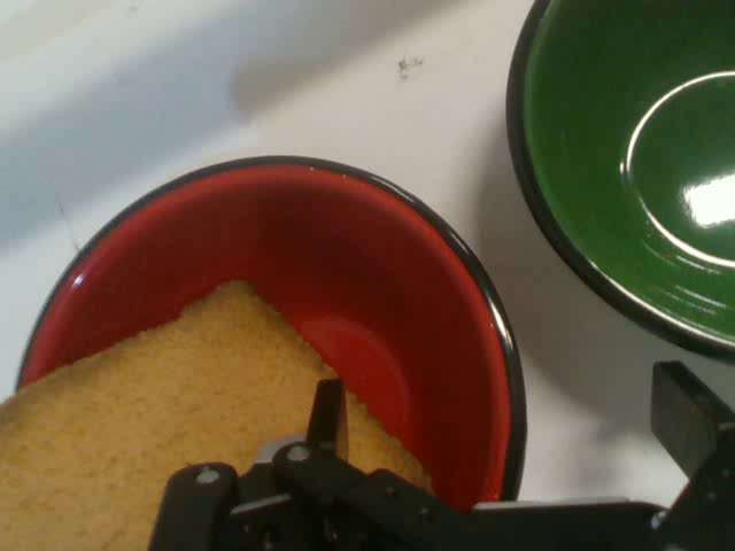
Along the viewing direction, how far away is the spot at <385, 35>, in cm? Just the number. -> 29.1
Where in the image do you see the toast, and how far from the camera (in cm)? -> <138, 424>, 20.8 cm
Give a pixel on a green bowl, and its distance along the optical axis in cm. -> <620, 162>, 24.9 cm
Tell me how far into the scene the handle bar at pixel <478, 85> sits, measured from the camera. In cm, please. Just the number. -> No handle bar visible
In the actual world, the spot at <365, 279> is how far from the spot at <457, 264>, in cm? Just the number. -> 5.0
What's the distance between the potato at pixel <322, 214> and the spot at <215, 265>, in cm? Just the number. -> Not visible
Locate a red bowl and estimate the distance from the camera (cm). -> <391, 254>, 22.0 cm
